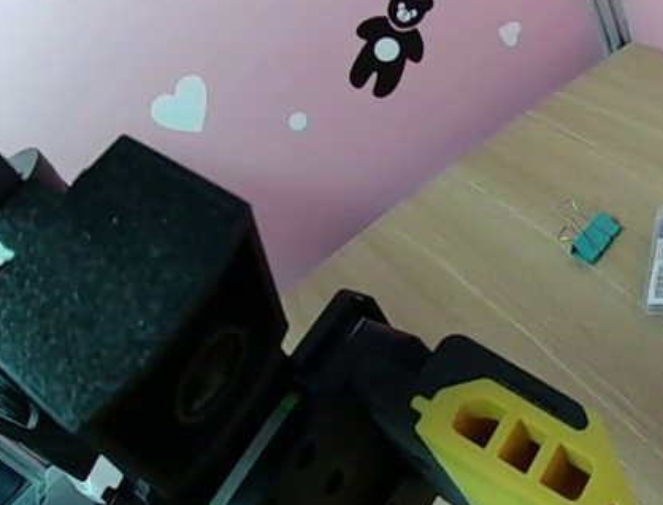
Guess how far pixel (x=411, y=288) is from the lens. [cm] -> 69.8
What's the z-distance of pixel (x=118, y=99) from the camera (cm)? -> 72.0
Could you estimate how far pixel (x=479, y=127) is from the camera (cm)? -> 90.2
